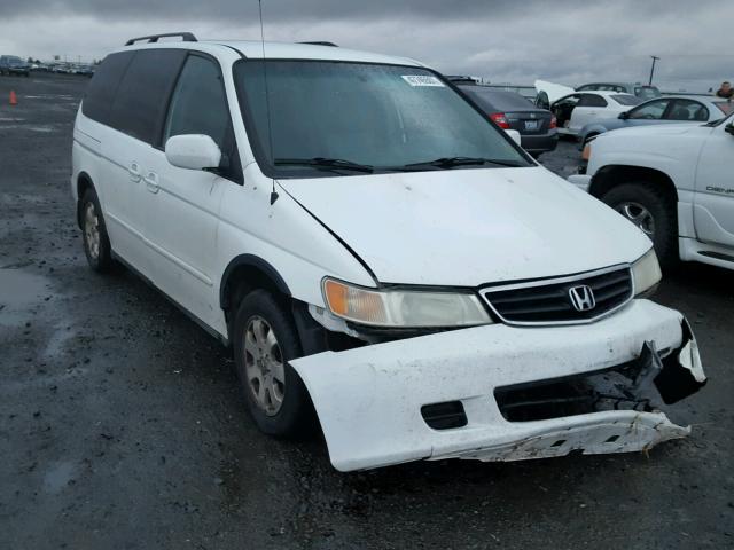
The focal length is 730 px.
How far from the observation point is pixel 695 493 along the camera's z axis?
10.1 feet

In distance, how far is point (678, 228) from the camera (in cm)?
594

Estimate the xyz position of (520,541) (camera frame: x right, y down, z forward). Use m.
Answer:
(0.57, 1.00, 2.73)

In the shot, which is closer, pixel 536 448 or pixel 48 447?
pixel 536 448

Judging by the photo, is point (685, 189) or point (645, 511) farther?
point (685, 189)

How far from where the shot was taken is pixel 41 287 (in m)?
5.66

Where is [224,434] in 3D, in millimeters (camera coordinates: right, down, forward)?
(-681, 763, 3480)

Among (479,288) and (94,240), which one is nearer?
(479,288)

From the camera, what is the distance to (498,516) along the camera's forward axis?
2.87 m

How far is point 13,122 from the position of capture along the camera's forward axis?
19562 mm

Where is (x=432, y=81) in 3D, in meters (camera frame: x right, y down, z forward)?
(0.41, -1.19, 4.48)

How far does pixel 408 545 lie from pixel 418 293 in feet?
3.05

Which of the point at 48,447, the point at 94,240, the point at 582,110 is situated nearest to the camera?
the point at 48,447

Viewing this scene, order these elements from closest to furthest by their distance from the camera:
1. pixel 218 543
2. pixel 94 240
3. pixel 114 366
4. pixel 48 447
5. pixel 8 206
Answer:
pixel 218 543, pixel 48 447, pixel 114 366, pixel 94 240, pixel 8 206

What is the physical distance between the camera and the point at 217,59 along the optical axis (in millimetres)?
4004

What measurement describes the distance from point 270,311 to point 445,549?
1204mm

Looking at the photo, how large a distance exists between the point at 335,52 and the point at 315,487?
8.43 feet

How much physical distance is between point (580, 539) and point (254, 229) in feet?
6.10

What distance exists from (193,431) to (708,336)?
3532 millimetres

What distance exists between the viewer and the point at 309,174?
3.38 meters

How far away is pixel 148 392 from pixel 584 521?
7.58 ft

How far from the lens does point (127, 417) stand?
3.63 m

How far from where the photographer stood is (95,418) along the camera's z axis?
361cm
